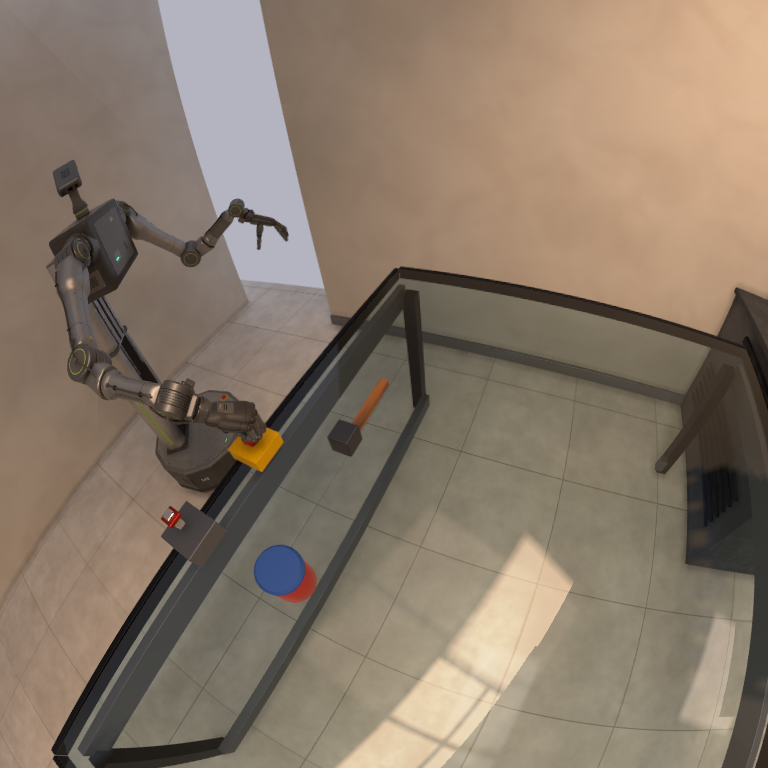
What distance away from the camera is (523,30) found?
91.6 cm

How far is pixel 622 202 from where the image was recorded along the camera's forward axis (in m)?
1.273

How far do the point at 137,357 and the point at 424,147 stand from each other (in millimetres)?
1716

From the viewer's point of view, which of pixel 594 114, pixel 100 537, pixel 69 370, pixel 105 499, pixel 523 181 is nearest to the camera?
pixel 69 370

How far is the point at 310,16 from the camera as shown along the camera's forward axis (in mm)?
1143

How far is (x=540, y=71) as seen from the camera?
103.0 cm

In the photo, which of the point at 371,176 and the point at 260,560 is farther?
the point at 371,176

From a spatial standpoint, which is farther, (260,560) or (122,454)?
(122,454)

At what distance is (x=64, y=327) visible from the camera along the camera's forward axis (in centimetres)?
166.2

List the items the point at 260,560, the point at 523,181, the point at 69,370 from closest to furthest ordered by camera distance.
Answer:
the point at 260,560, the point at 69,370, the point at 523,181

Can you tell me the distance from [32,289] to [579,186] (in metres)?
2.992

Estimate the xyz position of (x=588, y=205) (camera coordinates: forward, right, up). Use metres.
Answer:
(1.372, 0.951, 0.830)

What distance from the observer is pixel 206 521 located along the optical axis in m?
0.761

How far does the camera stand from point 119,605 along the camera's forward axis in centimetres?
133.5

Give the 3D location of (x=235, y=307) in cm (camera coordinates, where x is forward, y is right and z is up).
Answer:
(305.6, -133.8, 68.9)

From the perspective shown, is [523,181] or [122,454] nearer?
[523,181]

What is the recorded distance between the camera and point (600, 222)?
4.584ft

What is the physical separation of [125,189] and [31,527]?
2403 millimetres

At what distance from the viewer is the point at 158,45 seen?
1.409 m

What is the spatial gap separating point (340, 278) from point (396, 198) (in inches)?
29.88

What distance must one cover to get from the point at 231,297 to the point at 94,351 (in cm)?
242.5

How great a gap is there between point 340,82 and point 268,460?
180.6cm

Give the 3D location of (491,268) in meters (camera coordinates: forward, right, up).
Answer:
(1.868, 0.587, 0.631)
